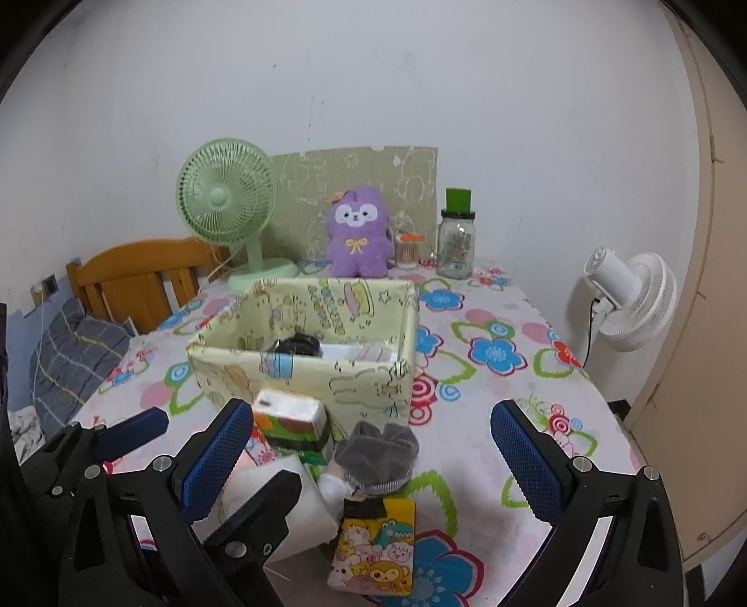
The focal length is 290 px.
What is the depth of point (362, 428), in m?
0.194
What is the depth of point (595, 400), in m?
0.253
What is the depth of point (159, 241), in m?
0.676
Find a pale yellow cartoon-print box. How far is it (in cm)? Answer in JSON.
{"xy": [338, 310], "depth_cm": 33.8}
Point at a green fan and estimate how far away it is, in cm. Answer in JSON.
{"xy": [227, 188], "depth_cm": 42.9}
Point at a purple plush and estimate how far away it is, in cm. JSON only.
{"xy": [359, 249], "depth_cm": 56.7}
